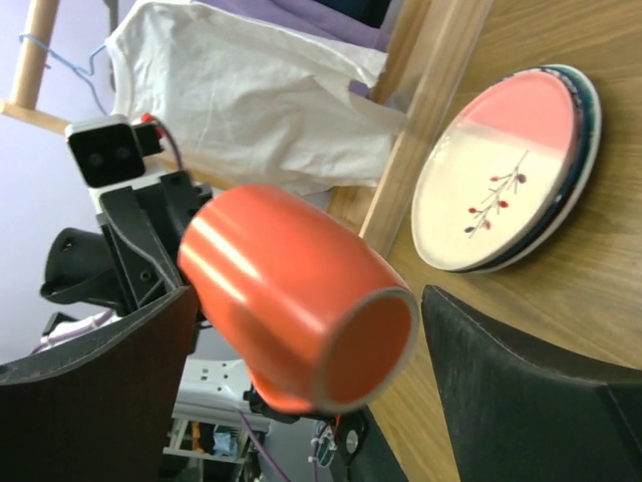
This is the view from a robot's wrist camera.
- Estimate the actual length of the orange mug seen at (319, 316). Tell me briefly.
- About 114 millimeters, I think.
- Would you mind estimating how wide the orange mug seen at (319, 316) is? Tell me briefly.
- It measures about 69 millimeters.
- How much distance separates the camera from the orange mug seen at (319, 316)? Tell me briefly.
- That's 135 millimeters.
